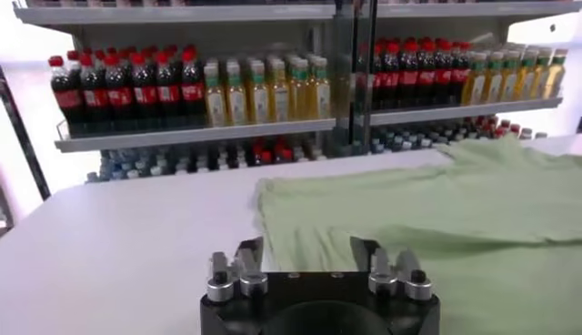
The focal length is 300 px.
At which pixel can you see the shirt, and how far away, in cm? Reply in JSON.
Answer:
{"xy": [437, 218], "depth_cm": 36.1}

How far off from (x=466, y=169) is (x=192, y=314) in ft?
1.47

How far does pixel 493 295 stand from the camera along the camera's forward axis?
0.838ft

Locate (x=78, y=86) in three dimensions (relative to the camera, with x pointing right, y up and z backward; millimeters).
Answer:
(-624, 253, -872)

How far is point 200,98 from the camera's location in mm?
953

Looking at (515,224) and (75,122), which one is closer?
(515,224)

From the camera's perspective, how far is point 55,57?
86.0cm

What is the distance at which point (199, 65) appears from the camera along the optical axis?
0.96m

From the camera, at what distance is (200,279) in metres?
0.28

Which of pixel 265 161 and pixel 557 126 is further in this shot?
pixel 557 126

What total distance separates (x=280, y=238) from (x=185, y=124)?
760 mm

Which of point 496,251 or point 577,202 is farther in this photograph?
point 577,202

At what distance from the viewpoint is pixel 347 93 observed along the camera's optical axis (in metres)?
0.95

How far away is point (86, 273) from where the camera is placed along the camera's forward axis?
0.29 metres

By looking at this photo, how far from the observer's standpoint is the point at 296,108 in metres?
1.03

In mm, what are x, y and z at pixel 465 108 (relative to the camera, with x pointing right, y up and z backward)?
(660, 241, -1131)

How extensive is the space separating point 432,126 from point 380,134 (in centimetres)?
29.0

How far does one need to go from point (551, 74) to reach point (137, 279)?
5.098 feet
